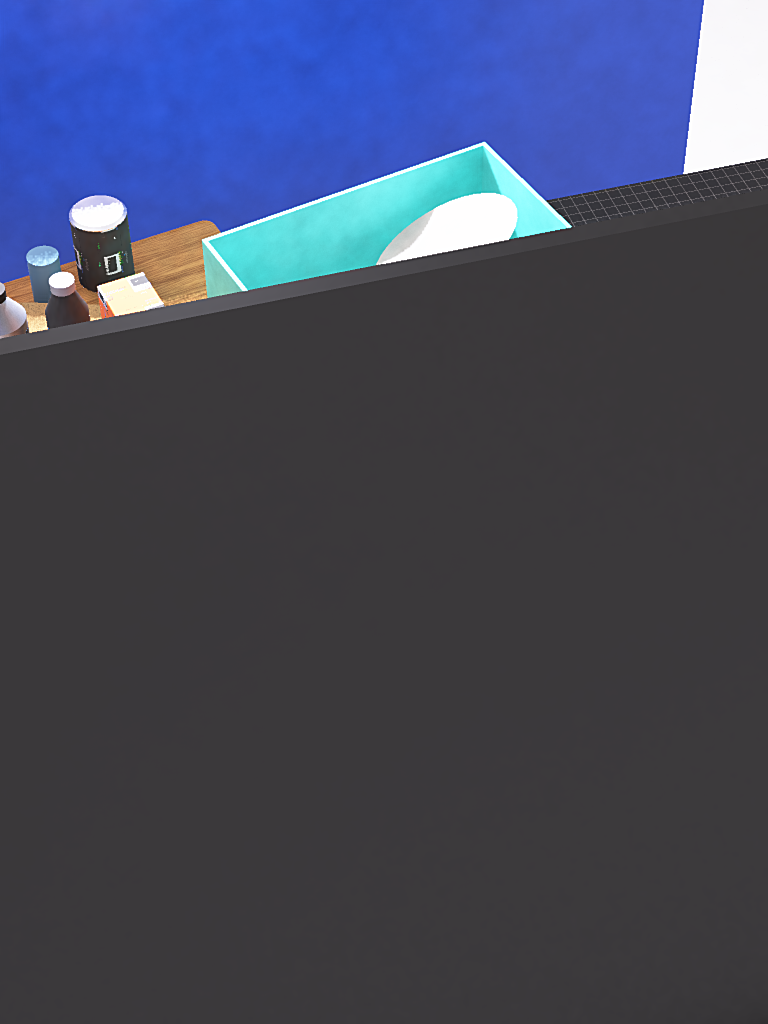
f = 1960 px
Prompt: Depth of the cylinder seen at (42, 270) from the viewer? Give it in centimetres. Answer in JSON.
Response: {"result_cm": 250}

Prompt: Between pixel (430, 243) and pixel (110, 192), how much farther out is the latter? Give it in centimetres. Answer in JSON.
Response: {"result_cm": 42}

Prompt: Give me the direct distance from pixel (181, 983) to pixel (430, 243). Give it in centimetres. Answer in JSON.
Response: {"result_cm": 95}

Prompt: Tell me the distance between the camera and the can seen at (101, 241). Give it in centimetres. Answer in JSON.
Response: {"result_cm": 250}

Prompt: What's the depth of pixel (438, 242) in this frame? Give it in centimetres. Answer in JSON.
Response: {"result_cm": 245}

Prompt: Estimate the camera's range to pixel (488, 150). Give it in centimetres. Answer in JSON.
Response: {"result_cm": 249}

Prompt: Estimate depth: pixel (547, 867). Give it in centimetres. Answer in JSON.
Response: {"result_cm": 237}

